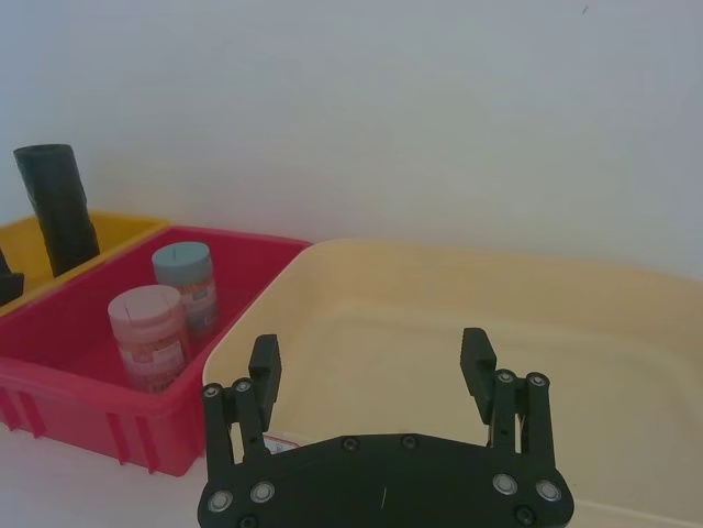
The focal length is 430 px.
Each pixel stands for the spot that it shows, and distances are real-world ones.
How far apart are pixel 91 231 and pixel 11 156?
0.787 ft

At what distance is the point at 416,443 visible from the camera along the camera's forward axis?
11.5 centimetres

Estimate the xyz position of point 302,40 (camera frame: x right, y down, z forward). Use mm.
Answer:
(-47, -205, 394)

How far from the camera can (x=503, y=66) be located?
0.356 meters

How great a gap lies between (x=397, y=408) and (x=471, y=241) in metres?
0.183

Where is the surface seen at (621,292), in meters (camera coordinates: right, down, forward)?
(0.232, 0.024, 0.371)

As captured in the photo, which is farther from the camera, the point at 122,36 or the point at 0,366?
the point at 122,36

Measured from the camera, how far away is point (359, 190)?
439 millimetres

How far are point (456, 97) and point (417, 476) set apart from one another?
0.343 m

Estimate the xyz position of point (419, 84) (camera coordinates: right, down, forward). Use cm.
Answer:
(5.8, -15.9, 38.0)

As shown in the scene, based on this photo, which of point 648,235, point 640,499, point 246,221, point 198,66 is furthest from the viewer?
point 246,221

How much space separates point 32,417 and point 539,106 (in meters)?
0.445

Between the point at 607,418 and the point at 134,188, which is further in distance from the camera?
the point at 134,188

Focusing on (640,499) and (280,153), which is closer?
(640,499)

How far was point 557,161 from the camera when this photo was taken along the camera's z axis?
14.70 inches

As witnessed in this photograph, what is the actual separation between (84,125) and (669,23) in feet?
1.910

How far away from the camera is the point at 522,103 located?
36.3cm

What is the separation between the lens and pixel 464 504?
0.323 ft

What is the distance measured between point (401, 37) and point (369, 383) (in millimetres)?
295

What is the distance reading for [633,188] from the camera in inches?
14.34

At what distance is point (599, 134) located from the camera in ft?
1.166

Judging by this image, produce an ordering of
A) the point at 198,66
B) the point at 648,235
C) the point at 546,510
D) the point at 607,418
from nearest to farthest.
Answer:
the point at 546,510 < the point at 607,418 < the point at 648,235 < the point at 198,66

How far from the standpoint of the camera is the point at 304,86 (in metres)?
0.411
